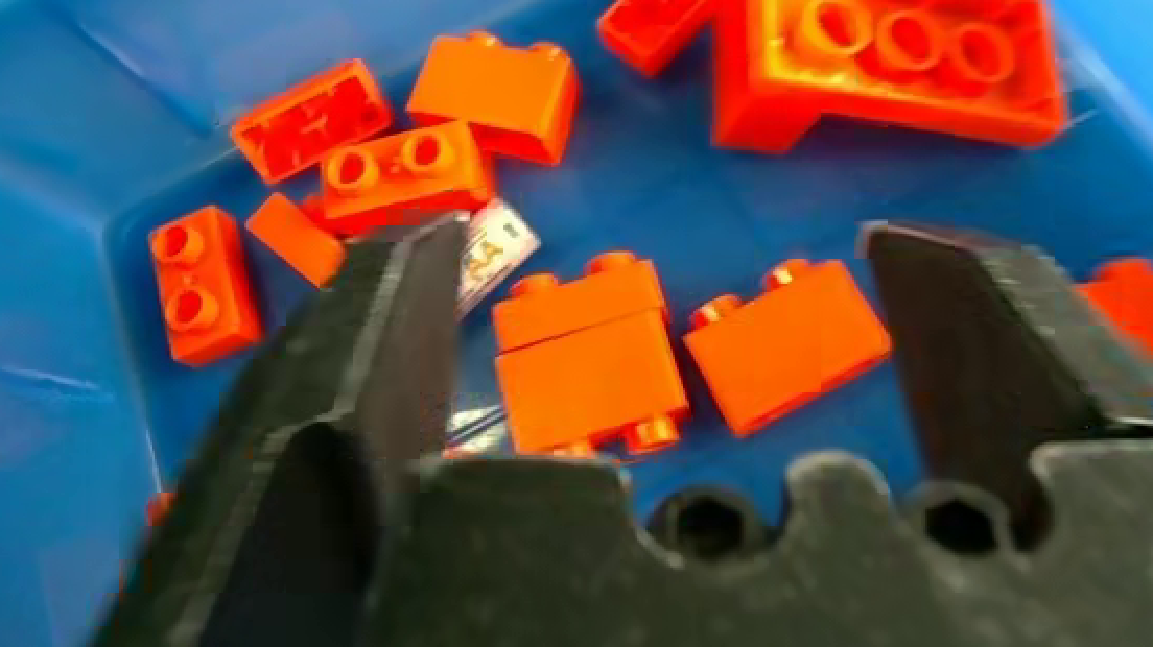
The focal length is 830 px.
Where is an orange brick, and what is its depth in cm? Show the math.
Pixel: (209, 309)
Opposite edges: (186, 216), (220, 358)
Apparent span = sqrt((220 - 186)^2 + (358 - 216)^2) = 146 px
Real span ≈ 3.2 cm
Distance = focal length * real span / apparent span = 830 * 3.2 / 146 = 18.2 cm
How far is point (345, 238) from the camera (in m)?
0.173
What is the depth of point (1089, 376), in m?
0.064
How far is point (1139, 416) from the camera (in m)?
0.061
